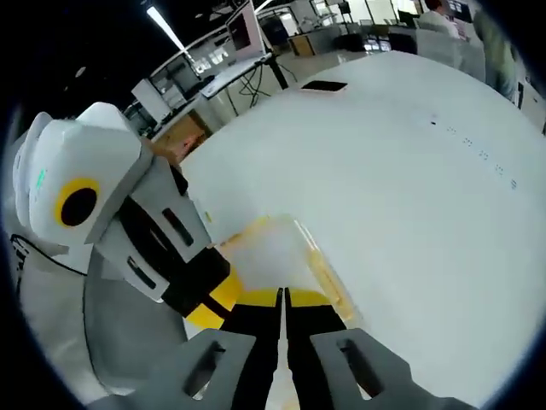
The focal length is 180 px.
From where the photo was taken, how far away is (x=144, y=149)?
68 millimetres

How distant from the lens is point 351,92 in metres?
0.389

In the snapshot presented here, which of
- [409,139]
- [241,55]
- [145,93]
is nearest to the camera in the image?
[409,139]

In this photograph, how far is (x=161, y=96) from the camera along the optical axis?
3411mm

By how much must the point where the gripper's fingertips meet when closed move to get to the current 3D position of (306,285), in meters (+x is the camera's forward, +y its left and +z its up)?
(0.071, -0.021, -0.037)

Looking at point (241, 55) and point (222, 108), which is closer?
point (241, 55)

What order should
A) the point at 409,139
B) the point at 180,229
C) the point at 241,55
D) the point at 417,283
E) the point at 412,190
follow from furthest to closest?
the point at 241,55, the point at 409,139, the point at 412,190, the point at 417,283, the point at 180,229

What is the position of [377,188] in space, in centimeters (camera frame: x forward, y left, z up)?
(22.5, -13.6, 2.7)

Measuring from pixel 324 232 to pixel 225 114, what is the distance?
2.298 m

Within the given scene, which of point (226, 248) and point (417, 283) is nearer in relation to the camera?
point (417, 283)

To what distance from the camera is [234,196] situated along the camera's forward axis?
0.333m

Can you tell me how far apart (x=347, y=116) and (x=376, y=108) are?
0.243 ft

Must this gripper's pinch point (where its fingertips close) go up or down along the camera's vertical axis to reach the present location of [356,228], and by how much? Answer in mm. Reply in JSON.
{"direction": "up", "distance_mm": 30}

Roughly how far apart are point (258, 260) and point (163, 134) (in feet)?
6.311

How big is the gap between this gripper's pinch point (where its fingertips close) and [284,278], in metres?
0.093

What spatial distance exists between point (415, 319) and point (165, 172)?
25.2 cm

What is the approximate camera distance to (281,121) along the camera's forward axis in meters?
0.421

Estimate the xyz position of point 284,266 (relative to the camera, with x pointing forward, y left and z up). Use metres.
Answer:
(0.223, -0.006, -0.074)

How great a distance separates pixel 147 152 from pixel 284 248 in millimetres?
199

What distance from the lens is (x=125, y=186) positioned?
0.068m

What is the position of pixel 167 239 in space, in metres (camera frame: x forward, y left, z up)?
(0.089, 0.064, -0.018)

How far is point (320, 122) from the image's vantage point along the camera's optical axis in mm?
357

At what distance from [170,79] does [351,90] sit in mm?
5287

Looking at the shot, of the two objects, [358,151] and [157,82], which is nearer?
[358,151]

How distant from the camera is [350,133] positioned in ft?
0.993

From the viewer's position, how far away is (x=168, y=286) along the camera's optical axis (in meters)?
0.090

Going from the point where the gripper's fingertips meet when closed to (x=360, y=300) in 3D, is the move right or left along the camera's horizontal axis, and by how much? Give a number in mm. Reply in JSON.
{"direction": "right", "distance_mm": 77}
